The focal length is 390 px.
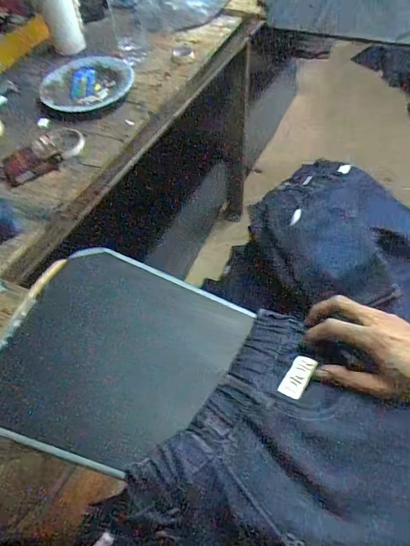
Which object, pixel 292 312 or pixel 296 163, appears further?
pixel 296 163

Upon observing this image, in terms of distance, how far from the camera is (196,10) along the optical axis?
1.018m

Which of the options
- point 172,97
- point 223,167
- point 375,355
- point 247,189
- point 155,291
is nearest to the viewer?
point 375,355

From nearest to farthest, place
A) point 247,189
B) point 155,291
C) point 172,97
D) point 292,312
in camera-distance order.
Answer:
point 155,291, point 172,97, point 292,312, point 247,189

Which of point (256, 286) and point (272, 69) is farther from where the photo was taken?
point (272, 69)

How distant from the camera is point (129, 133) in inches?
31.54

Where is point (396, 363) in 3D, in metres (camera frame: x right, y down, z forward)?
(0.189, 0.089, 0.387)

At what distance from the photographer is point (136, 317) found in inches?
19.67

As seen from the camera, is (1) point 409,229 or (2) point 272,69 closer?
(1) point 409,229

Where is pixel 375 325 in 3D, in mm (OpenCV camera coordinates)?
(175, 54, 404)

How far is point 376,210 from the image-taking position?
96.1cm

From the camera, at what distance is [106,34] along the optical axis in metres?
0.936

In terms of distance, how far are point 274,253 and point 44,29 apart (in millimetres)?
765

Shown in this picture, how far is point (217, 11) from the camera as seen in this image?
1057 millimetres

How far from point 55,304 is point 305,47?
135.0 centimetres

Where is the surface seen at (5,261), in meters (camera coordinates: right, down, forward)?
(-0.306, -0.018, 0.603)

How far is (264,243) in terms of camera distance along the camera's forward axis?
105.4 centimetres

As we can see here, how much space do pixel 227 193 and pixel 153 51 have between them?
660 mm

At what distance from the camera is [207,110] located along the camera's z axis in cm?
124.0

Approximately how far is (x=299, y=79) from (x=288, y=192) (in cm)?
89.3

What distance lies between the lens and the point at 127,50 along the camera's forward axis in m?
0.935

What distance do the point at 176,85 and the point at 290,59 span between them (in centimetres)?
79.2

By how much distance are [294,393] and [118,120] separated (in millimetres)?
643
